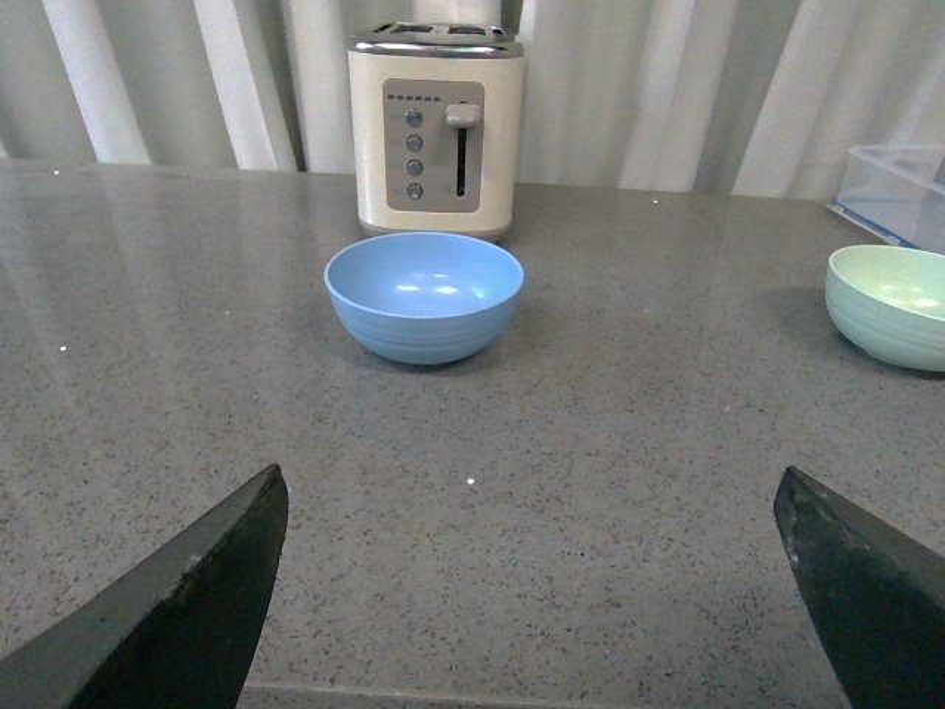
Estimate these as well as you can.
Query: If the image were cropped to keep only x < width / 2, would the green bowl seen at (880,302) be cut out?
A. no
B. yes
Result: B.
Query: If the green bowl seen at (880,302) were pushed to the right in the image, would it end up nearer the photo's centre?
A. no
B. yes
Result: A.
